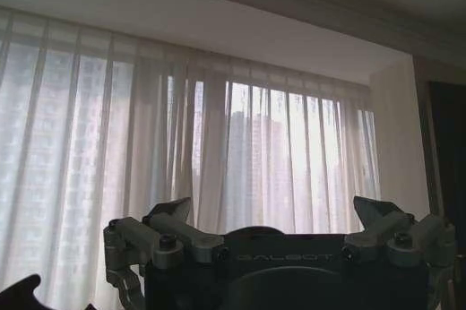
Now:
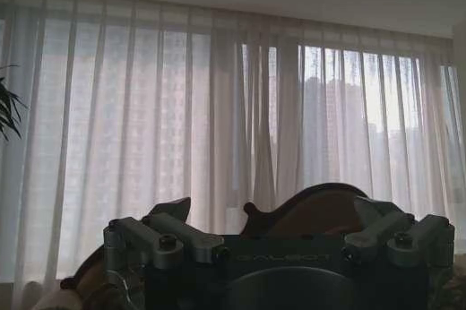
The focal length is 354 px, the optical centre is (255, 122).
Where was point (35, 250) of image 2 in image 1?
out of view
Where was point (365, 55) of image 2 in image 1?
[290, 95]
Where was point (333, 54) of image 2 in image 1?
[260, 92]
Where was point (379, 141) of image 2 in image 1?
[302, 180]
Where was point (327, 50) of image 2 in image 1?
[254, 88]
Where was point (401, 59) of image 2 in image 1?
[323, 101]
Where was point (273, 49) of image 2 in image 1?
[200, 84]
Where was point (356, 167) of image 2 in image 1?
[279, 206]
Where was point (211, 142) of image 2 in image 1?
[127, 179]
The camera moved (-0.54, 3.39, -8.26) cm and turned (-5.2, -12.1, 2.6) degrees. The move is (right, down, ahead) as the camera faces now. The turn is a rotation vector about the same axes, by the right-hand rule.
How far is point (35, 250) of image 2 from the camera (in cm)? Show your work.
In image 1: out of view, so can't triangulate
Depth by eye ≈ 212.1 cm
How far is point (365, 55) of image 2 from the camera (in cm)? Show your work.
In image 1: (290, 95)
Lens distortion: small
With the camera's turn undone = (290, 95) rotated by (5.2, 12.1, -2.6) degrees = (367, 57)
Shift in x = 367 - 365 = 2 px, too small to triangulate
Depth by eye ≈ 298.0 cm
